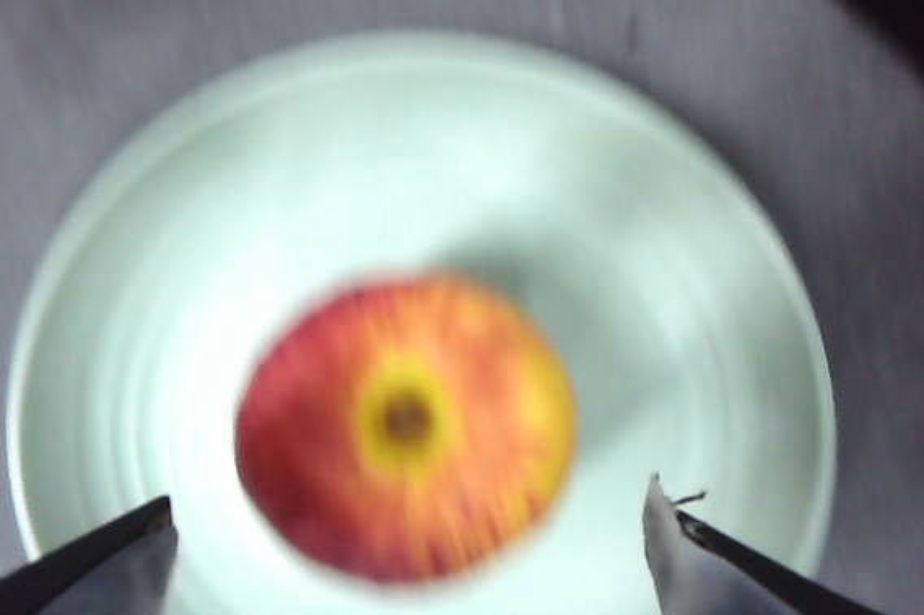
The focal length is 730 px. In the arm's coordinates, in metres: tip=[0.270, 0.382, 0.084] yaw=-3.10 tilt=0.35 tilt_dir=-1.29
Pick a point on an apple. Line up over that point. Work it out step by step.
Apple: pixel (404, 425)
Where the gripper would land: (417, 511)
Gap right in the picture ≈ -0.002 m
Gap up in the picture ≈ 0.016 m
Picture right, in the arm's axes = (cos(yaw), sin(yaw)) = (cos(-3.10), sin(-3.10)) = (-0.999, -0.042)
Picture up, in the arm's axes = (-sin(yaw), cos(yaw)) = (0.042, -0.999)
Move = gap right × picture right + gap up × picture up = -0.002 × (-0.999, -0.042) + 0.016 × (0.042, -0.999) = (0.003, -0.016) m
Goal = tip + move = (0.270, 0.382) + (0.003, -0.016) = (0.273, 0.366) m
Distance to move = √(0.003² + (-0.016)²) = 0.016 m
Lined up to begin with (within 0.02 m)? 0.016 < 0.02, so yes
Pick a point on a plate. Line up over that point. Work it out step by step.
Plate: pixel (174, 230)
Where the gripper would land: (417, 511)
Gap right in the picture ≈ -0.069 m
Gap up in the picture ≈ 0.062 m
Picture right, in the arm's axes = (cos(yaw), sin(yaw)) = (cos(-3.10), sin(-3.10)) = (-0.999, -0.042)
Picture up, in the arm's axes = (-sin(yaw), cos(yaw)) = (0.042, -0.999)
Move = gap right × picture right + gap up × picture up = -0.069 × (-0.999, -0.042) + 0.062 × (0.042, -0.999) = (0.072, -0.059) m
Goal = tip + move = (0.270, 0.382) + (0.072, -0.059) = (0.342, 0.323) m
Distance to move = √(0.072² + (-0.059)²) = 0.093 m
Lined up to begin with (within 0.02 m)? 0.093 ≥ 0.02, so no
